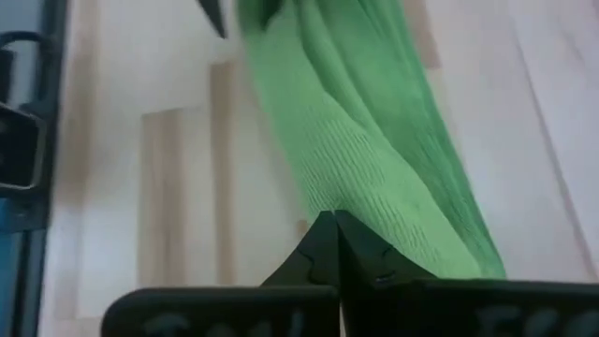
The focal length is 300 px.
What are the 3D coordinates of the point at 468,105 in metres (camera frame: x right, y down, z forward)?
(0.089, -0.034, 0.160)

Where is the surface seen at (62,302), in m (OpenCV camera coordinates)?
(-0.125, 0.069, 0.158)

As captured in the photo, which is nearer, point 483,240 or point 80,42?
point 483,240

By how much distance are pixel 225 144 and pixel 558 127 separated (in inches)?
6.82

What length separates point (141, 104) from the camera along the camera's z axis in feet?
0.601

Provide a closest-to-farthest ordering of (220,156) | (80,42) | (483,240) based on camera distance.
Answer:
(483,240)
(220,156)
(80,42)

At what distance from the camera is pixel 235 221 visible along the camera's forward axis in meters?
0.158

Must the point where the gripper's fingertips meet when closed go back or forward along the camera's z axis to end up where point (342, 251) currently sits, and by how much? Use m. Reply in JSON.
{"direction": "back", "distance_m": 0.026}

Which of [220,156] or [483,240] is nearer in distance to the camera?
[483,240]

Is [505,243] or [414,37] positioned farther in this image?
[414,37]

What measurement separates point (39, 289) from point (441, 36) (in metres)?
0.262

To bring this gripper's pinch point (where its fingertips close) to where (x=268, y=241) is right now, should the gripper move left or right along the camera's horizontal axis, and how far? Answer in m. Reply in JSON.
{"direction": "left", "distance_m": 0.027}

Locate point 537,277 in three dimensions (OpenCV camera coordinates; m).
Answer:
(0.107, 0.048, 0.136)

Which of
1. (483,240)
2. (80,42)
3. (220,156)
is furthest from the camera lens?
(80,42)

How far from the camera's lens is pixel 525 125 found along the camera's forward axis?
15.4 cm

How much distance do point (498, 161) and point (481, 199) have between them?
0.022m

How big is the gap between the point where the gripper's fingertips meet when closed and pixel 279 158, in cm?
6.4

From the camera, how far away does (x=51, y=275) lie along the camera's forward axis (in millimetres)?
163

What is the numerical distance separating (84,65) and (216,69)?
91 millimetres

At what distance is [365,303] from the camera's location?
0.067m

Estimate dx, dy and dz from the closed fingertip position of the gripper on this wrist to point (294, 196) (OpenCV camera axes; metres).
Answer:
(-0.014, -0.005, 0.049)

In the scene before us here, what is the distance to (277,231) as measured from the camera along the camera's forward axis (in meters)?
0.154

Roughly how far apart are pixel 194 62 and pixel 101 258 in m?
0.124

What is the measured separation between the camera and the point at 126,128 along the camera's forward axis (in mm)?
180

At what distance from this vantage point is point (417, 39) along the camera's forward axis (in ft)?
0.570

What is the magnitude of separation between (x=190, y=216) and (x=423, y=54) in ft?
0.514

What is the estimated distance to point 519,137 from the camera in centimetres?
15.3
